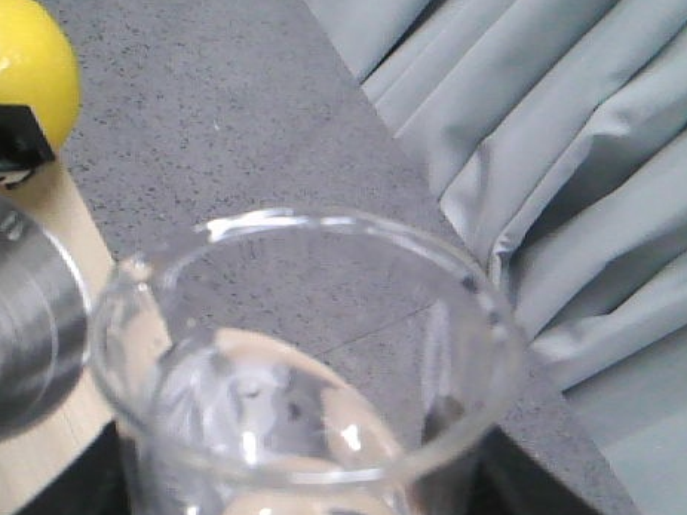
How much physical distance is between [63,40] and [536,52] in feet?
1.156

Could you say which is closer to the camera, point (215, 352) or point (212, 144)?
point (215, 352)

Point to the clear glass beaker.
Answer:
(304, 402)

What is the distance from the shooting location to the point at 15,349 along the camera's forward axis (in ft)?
0.396

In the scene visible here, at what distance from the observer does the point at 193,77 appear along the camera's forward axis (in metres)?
0.447

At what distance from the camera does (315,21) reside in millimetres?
614

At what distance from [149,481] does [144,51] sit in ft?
1.241

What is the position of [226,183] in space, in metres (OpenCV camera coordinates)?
(-0.067, -0.042, 0.409)

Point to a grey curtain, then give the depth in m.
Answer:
(592, 137), 0.471 m

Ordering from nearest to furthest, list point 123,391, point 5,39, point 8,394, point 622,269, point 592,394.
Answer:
point 123,391 → point 8,394 → point 5,39 → point 622,269 → point 592,394

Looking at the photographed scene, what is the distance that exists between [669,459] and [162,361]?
1.674 feet

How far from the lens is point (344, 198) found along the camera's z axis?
1.595ft

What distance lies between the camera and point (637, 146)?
470 millimetres

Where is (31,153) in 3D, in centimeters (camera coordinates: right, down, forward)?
(-8.8, -2.9, 20.2)

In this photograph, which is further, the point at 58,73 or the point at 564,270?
the point at 564,270

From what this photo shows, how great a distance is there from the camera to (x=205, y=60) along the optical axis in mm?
469

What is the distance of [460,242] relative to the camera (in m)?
0.560

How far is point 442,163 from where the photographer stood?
571mm

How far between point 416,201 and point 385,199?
0.131ft
